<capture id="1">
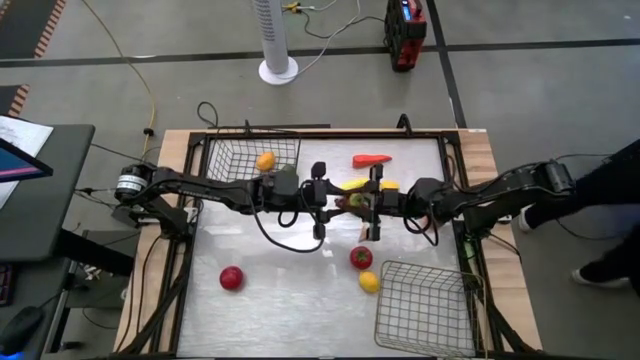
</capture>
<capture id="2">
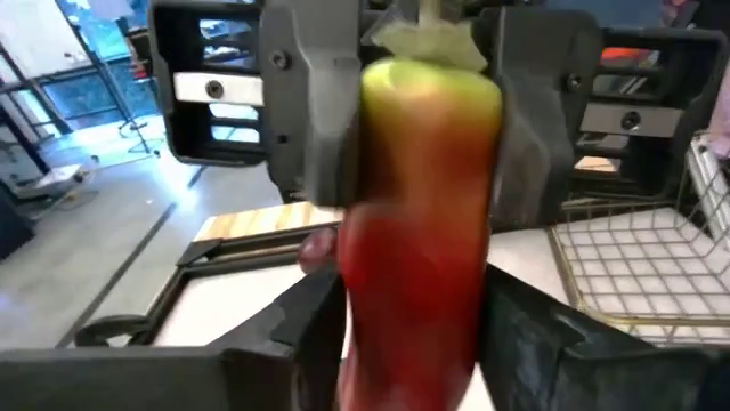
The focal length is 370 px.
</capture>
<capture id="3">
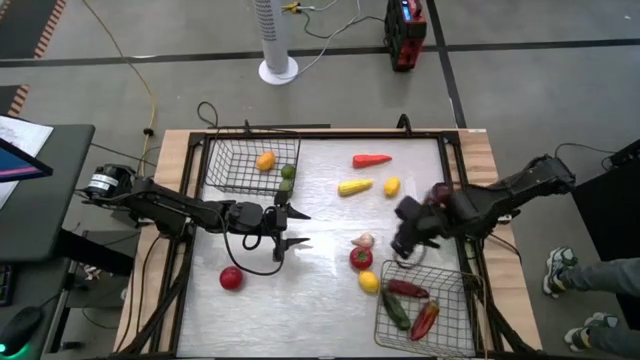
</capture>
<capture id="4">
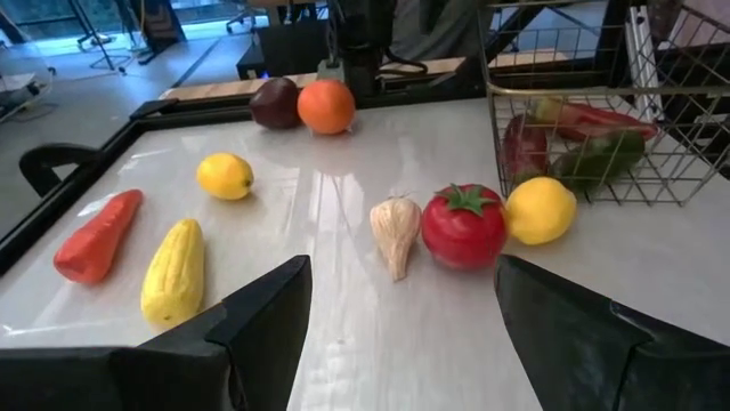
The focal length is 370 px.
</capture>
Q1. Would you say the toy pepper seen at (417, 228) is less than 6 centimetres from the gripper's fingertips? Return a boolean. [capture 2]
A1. True

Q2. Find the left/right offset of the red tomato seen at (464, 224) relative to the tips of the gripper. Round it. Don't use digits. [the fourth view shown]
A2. Right: six centimetres

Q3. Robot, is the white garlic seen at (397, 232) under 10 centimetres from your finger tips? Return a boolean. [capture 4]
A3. False

